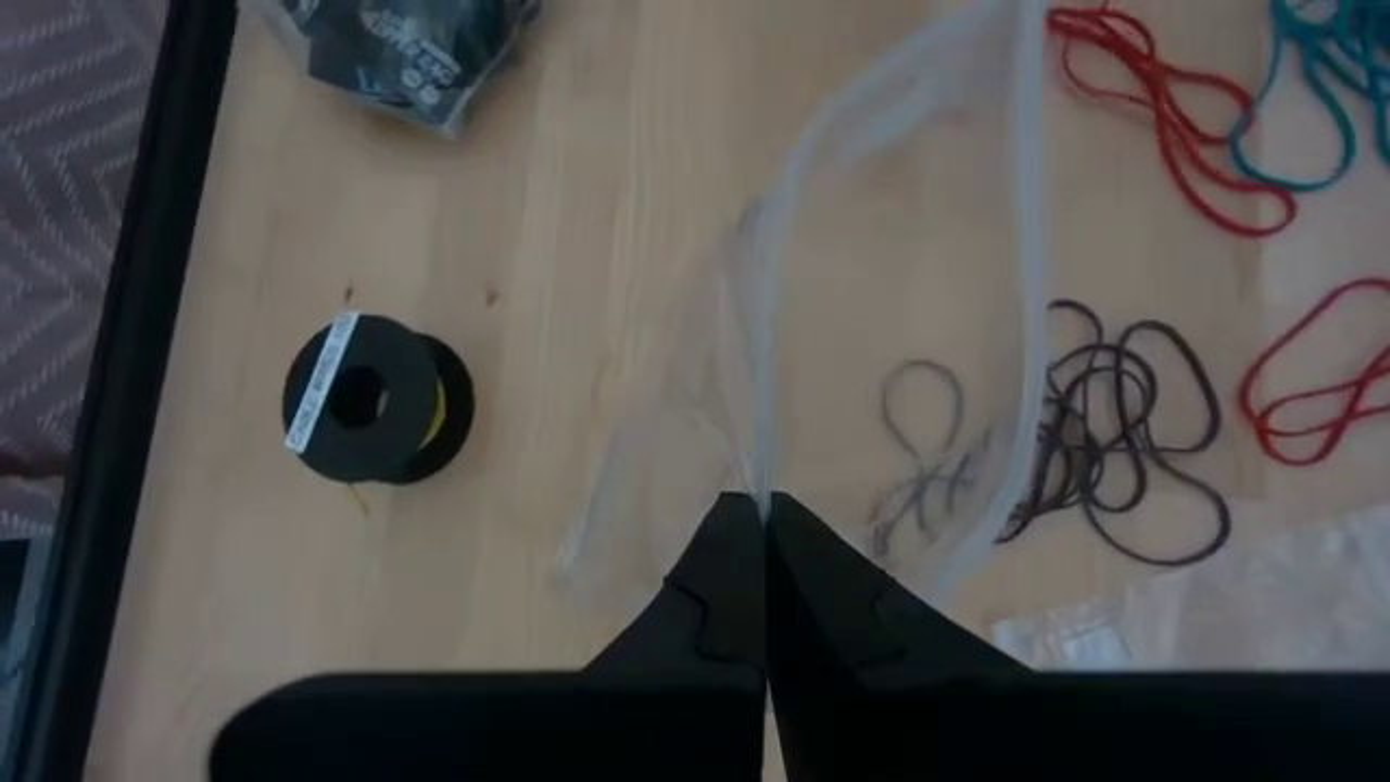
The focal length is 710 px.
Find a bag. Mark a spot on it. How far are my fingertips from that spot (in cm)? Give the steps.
Where the fingertips would meet: at (764, 520), depth ≈ 11.0 cm
Bag: at (841, 389), depth ≈ 28.3 cm
Forward = object depth − fingertip depth = 28.3 − 11.0 = 17.3 cm
Right of the fingertips ≈ 4.7 cm
Down from the fingertips ≈ -2.2 cm
Distance = √(forward² + right² + down²) = √(17.3² + 4.7² + (-2.2)²) = 18.1 cm
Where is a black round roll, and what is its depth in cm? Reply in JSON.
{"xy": [394, 424], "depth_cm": 27.5}
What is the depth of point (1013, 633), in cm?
26.0
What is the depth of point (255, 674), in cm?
30.3
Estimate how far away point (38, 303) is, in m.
0.83
